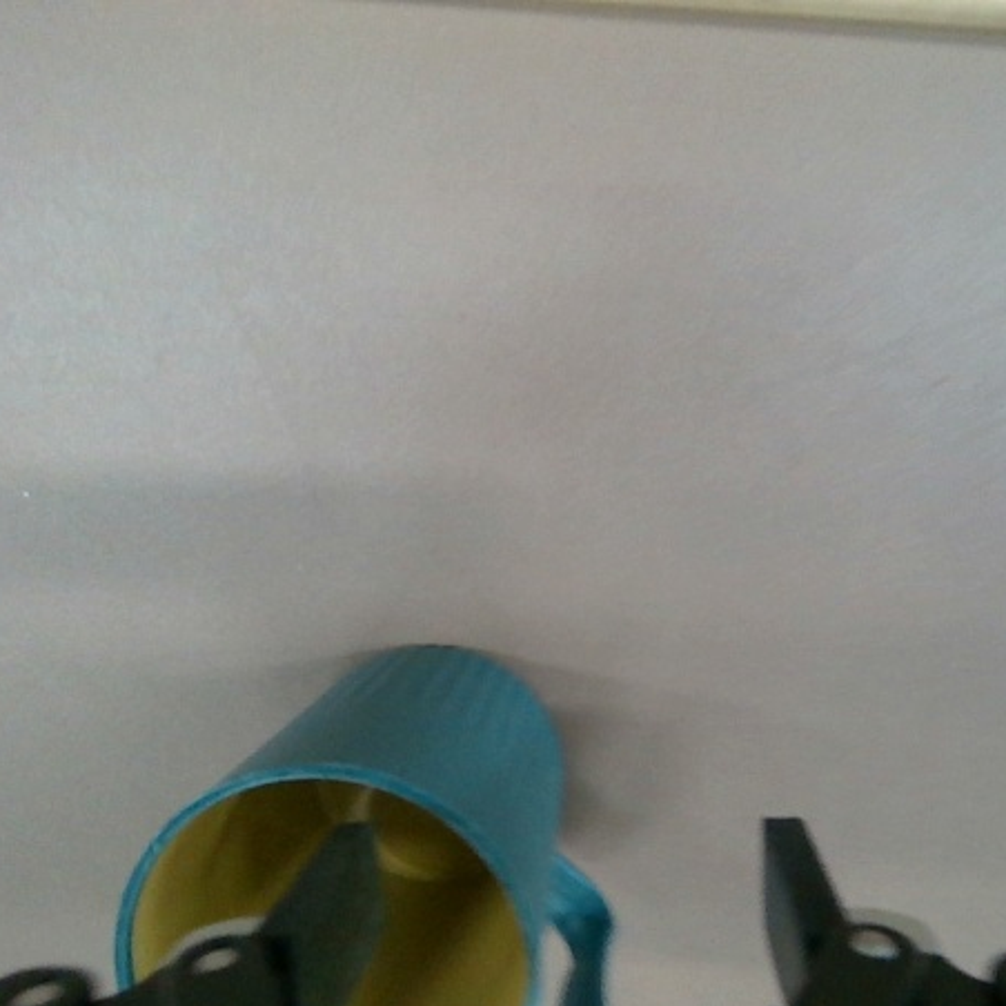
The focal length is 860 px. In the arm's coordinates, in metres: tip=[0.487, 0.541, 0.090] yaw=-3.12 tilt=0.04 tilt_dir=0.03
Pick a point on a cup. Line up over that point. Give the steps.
Cup: at (430, 744)
Going straight down, the gripper lands at: (600, 701)
Offset right in the image ~ -0.034 m
Offset up in the image ~ 0.010 m (measured parallel to the ground, though from here the point appears below the landing spot)
Image right, in the arm's axes = (cos(yaw), sin(yaw)) = (cos(-3.12), sin(-3.12)) = (-1.000, -0.022)
Image up, in the arm's axes = (-sin(yaw), cos(yaw)) = (0.022, -1.000)
Move = offset right * image right + offset up * image up = -0.034 * (-1.000, -0.022) + 0.010 * (0.022, -1.000) = (0.034, -0.009) m
Target = tip + move = (0.487, 0.541) + (0.034, -0.009) = (0.521, 0.532) m
Length of the move = sqrt(0.034**2 + (-0.009)**2) = 0.035 m
Lined up before the move (within 0.02 m)? 0.035 >= 0.02, so no
